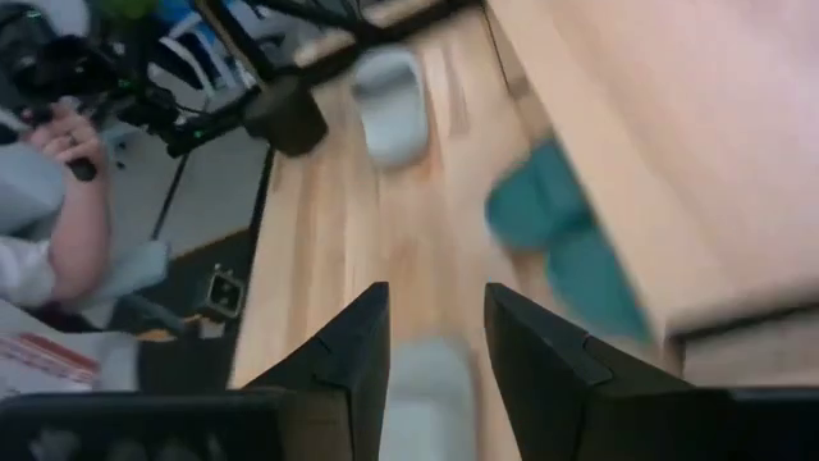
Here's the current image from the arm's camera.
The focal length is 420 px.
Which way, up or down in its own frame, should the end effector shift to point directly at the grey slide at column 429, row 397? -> down
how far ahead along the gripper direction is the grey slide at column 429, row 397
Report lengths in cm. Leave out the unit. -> 14.5
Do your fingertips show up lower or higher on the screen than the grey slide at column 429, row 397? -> higher
